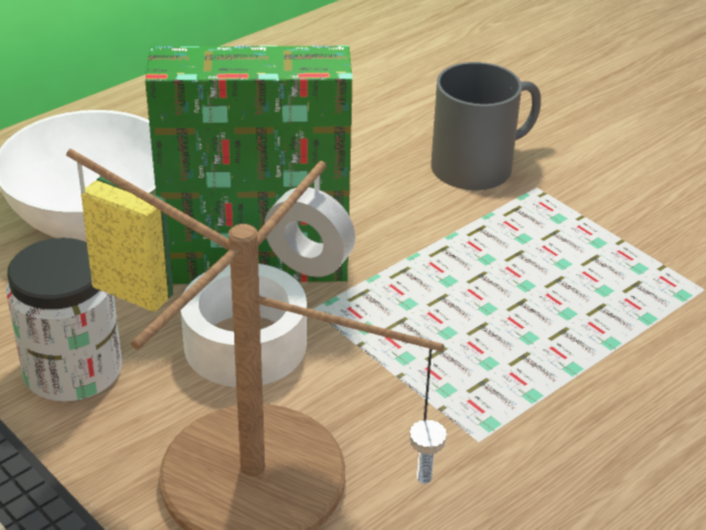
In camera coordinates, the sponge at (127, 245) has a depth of 888 millimetres.
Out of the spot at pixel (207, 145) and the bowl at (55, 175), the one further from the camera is the bowl at (55, 175).
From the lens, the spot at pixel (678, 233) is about 1236 millimetres away.
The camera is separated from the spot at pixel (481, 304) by 1147 millimetres.
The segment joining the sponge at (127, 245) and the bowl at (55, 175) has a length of 400 millimetres.
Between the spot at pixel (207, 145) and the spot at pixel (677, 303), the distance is 448 millimetres.
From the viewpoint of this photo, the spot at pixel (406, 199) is 1270 millimetres away.
